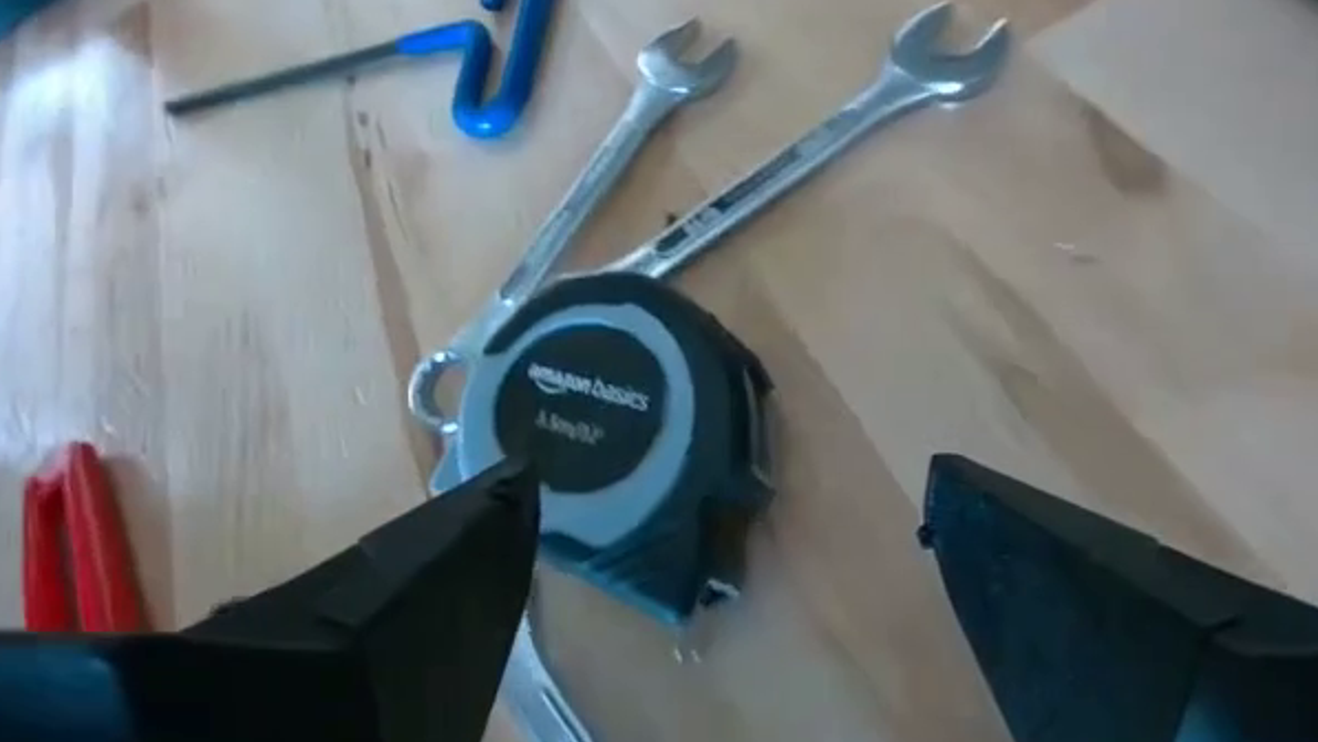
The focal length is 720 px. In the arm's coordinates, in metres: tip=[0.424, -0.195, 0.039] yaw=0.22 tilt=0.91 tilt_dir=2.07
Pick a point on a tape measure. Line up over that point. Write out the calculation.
Tape measure: pixel (608, 438)
Where the gripper would land: (799, 555)
Offset right in the picture ≈ -0.027 m
Offset up in the picture ≈ 0.016 m
Picture right, in the arm's axes = (cos(yaw), sin(yaw)) = (cos(0.22), sin(0.22)) = (0.976, 0.218)
Picture up, in the arm's axes = (-sin(yaw), cos(yaw)) = (-0.218, 0.976)
Move = offset right × picture right + offset up × picture up = -0.027 × (0.976, 0.218) + 0.016 × (-0.218, 0.976) = (-0.030, 0.010) m
Goal = tip + move = (0.424, -0.195) + (-0.030, 0.010) = (0.394, -0.185) m
Distance to move = √((-0.030)² + 0.010²) = 0.032 m
Already lined up (within 0.02 m)? 0.032 ≥ 0.02, so no
